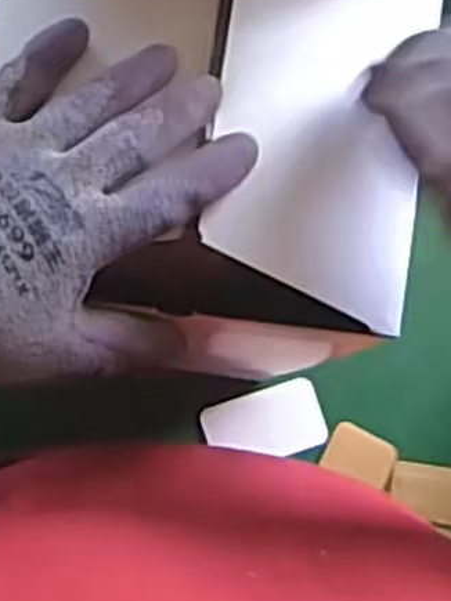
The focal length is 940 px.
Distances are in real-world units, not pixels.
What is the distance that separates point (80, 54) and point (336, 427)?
37.5cm

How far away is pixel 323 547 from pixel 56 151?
0.598 feet

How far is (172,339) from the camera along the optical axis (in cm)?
40.7

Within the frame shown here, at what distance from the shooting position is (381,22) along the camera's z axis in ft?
1.37

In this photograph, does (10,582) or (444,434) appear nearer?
(10,582)

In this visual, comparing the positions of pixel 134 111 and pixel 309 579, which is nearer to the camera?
pixel 309 579

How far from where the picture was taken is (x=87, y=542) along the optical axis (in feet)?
1.09

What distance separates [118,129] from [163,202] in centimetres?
3.4

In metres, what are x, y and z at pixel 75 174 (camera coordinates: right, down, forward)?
(-0.057, -0.047, 0.355)

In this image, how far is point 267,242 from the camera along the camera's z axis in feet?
1.29

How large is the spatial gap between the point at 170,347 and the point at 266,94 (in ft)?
0.37

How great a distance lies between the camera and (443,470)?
0.69 meters

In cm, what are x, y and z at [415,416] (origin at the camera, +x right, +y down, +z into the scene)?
(13.7, 8.5, 69.4)

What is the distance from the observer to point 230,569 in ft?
1.08

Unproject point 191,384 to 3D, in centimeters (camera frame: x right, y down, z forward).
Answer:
(-2.4, 6.0, 67.0)

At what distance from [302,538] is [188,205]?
0.446 ft

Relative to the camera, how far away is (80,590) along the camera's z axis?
308 millimetres

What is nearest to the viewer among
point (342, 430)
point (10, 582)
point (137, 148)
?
point (10, 582)

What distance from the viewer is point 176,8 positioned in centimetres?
41.0

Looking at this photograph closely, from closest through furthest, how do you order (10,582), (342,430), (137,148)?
(10,582), (137,148), (342,430)

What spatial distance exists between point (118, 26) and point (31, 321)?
0.455ft

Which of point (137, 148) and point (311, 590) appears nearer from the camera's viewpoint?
point (311, 590)

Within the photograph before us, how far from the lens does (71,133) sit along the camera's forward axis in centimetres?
36.6
